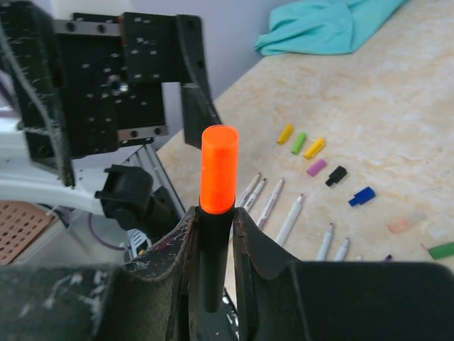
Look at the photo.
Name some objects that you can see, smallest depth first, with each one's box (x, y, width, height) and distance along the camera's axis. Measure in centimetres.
- green marker: [428, 242, 26, 18]; 28.7 cm
- white marker: [316, 224, 17, 37]; 34.9 cm
- blue marker cap: [348, 187, 28, 20]; 36.0 cm
- black marker cap: [326, 166, 22, 20]; 39.7 cm
- white marker: [275, 193, 29, 54]; 40.3 cm
- purple marker cap: [306, 159, 21, 18]; 42.6 cm
- white marker: [257, 178, 27, 52]; 43.2 cm
- yellow marker cap: [303, 138, 22, 21]; 44.7 cm
- white marker: [243, 178, 24, 34]; 45.7 cm
- green marker: [291, 132, 15, 23]; 47.0 cm
- white marker: [236, 173, 26, 34]; 47.1 cm
- yellow marker cap: [277, 124, 17, 20]; 50.1 cm
- teal cloth: [255, 0, 154, 55]; 60.8 cm
- brown plastic basket: [0, 201, 52, 64]; 72.8 cm

